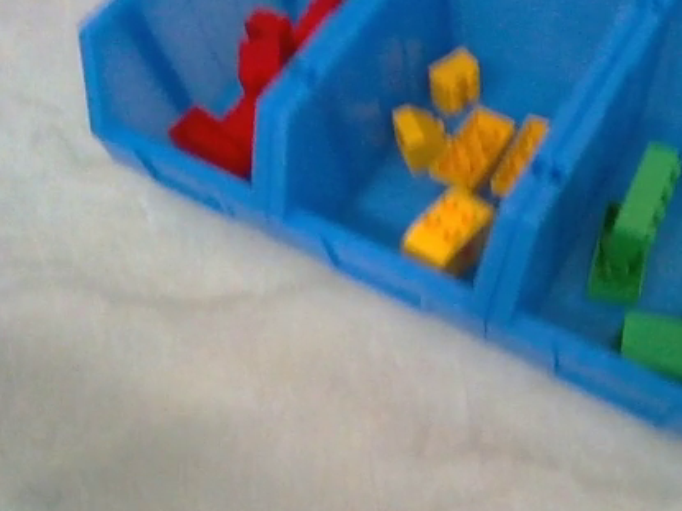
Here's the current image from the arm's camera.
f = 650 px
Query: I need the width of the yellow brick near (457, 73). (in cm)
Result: 3.5
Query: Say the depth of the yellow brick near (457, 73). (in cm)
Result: 46.3
